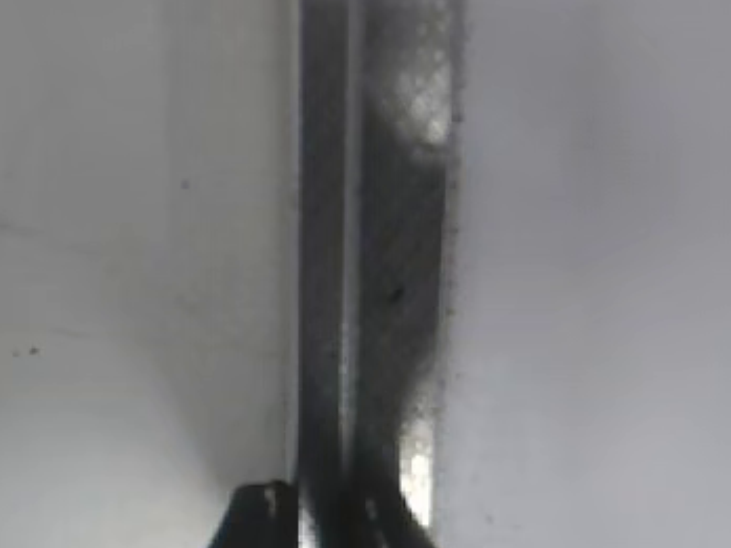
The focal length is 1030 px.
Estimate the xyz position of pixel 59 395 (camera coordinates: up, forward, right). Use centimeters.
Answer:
(-1.5, 12.2, -3.7)

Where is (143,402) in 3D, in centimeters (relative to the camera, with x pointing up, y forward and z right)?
(-1.6, 12.3, -2.7)

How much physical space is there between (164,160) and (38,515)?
4.9cm

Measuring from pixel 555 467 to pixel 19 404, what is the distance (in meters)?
0.07

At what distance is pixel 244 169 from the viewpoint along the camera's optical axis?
115mm

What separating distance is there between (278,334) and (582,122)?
0.138 ft

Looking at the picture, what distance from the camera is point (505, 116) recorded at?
115 mm

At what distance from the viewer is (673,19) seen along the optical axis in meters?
0.11

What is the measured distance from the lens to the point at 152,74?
11.1 centimetres

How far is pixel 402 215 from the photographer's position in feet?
0.38

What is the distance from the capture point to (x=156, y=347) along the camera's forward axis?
121 millimetres

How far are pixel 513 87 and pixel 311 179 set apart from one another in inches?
0.94

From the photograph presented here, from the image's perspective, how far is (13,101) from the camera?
11.0cm

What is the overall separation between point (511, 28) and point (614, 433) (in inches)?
2.03

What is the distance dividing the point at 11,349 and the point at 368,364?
0.04 m

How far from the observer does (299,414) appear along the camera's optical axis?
12.5 centimetres

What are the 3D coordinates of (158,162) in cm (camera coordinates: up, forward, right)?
(1.2, 11.4, -2.3)

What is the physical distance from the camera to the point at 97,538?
129 millimetres
